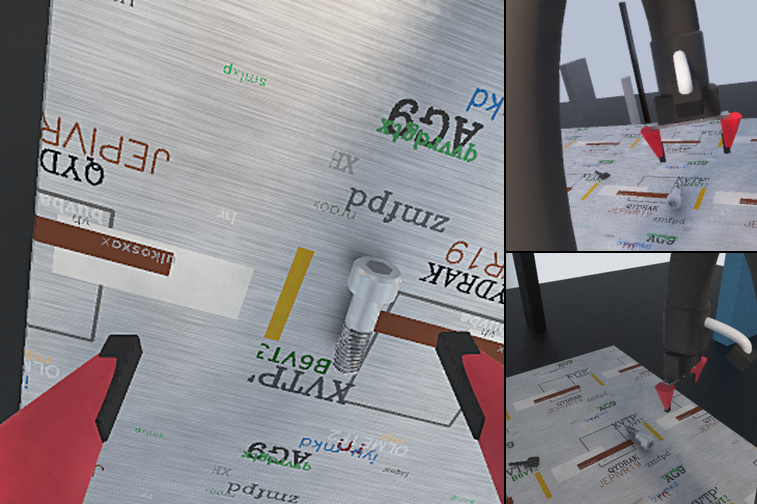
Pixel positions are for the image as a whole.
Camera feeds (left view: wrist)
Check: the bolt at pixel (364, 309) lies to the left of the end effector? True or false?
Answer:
false
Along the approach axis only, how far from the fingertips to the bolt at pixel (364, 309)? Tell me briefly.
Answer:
Looking down the gripper's axis, the fingertips are behind the bolt at pixel (364, 309) by 83mm.
